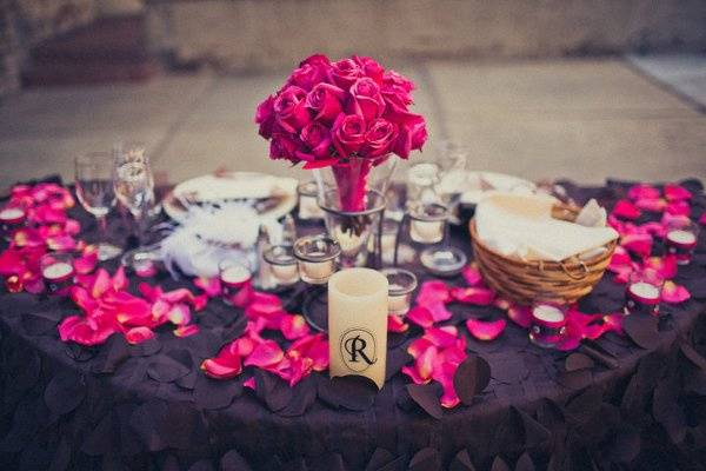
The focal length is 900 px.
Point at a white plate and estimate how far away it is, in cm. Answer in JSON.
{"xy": [234, 191], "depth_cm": 167.8}
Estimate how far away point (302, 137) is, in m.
1.202
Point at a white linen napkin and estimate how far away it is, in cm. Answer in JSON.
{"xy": [534, 229], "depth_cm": 138.2}
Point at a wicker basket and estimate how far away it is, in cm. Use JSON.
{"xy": [540, 271], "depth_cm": 130.4}
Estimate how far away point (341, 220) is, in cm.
135.6
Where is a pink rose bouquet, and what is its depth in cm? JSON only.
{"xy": [341, 120], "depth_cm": 118.5}
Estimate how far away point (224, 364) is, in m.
1.244
